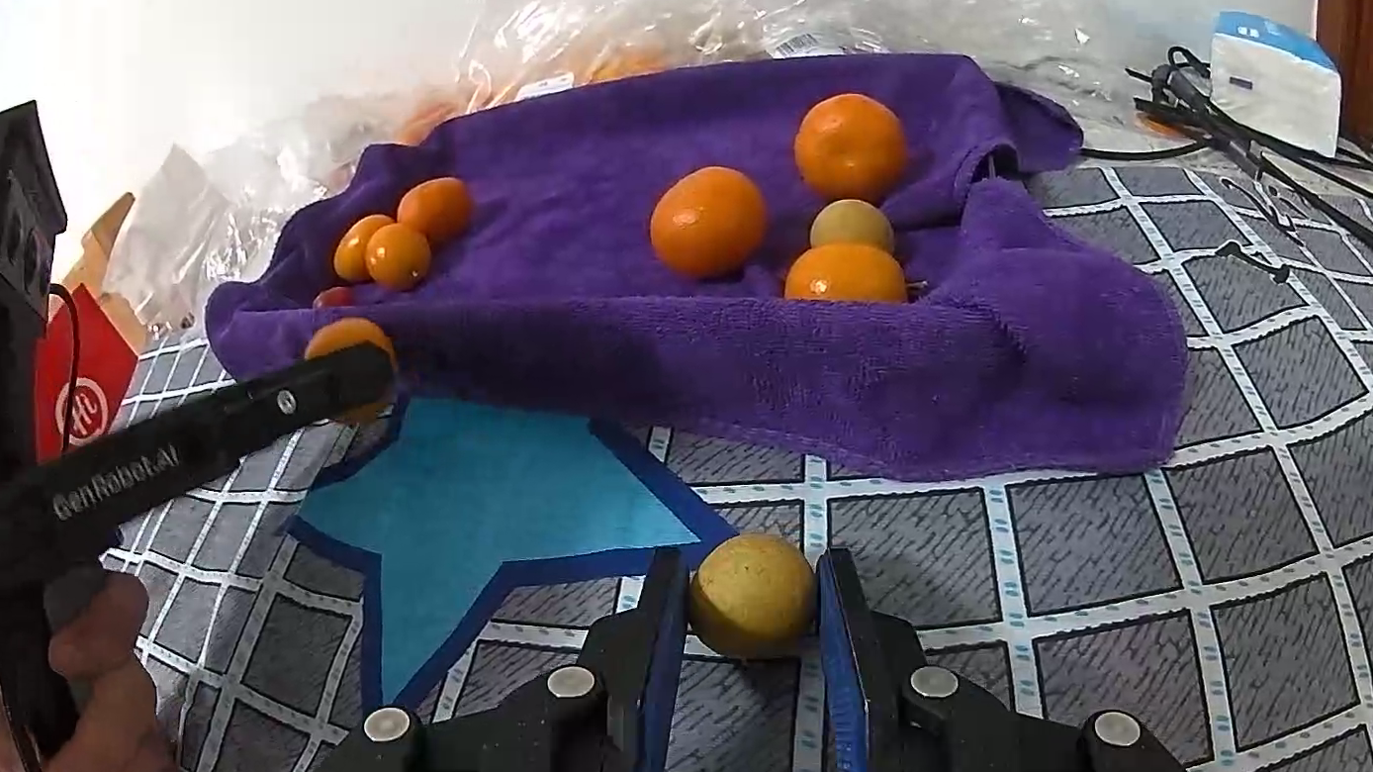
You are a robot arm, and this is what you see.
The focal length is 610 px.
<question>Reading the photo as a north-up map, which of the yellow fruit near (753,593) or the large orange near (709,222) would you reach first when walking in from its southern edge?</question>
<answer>The yellow fruit</answer>
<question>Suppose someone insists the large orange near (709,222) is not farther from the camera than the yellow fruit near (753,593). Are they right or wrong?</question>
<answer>Wrong</answer>
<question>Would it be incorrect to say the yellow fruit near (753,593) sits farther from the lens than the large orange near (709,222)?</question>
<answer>Yes</answer>
